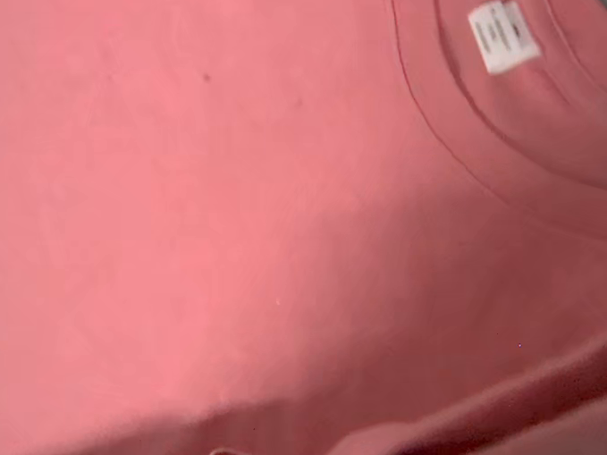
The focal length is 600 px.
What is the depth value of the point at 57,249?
I'd estimate 37.0 centimeters.

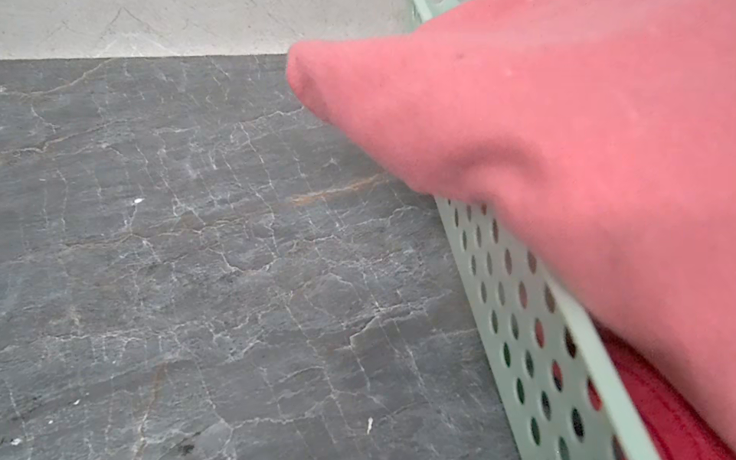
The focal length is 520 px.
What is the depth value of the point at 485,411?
I'd estimate 19.2 centimeters.

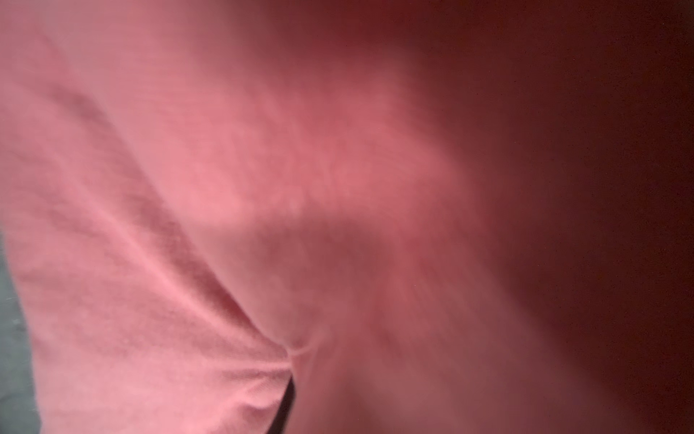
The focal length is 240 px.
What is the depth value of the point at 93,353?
I'd estimate 8.5 centimeters.

